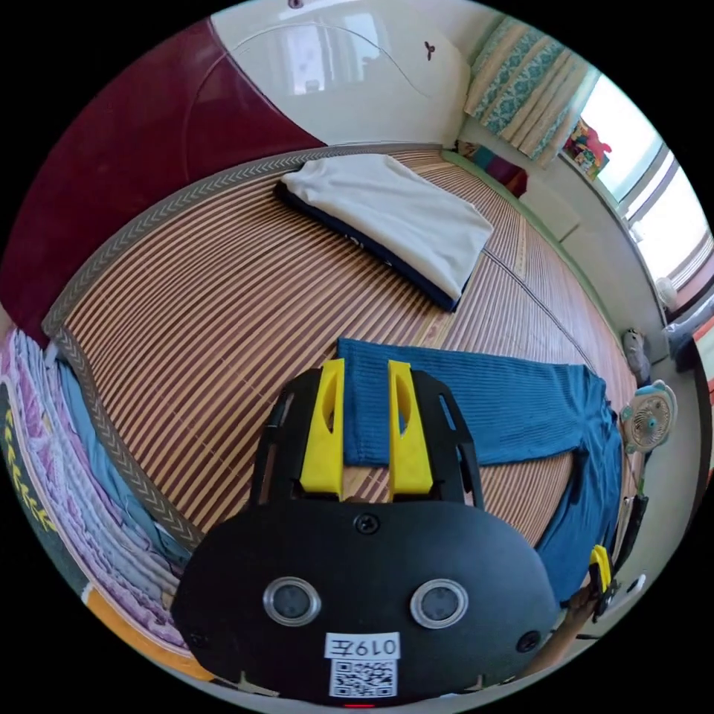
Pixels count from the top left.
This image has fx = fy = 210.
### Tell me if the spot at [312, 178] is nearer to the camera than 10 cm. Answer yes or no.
No.

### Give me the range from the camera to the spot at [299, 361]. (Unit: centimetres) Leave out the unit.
19.9

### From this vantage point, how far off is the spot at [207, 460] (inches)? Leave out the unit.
5.7

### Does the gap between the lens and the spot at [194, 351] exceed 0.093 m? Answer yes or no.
Yes.

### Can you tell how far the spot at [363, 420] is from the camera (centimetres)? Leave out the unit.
19.7

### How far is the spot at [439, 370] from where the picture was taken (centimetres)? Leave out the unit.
23.7

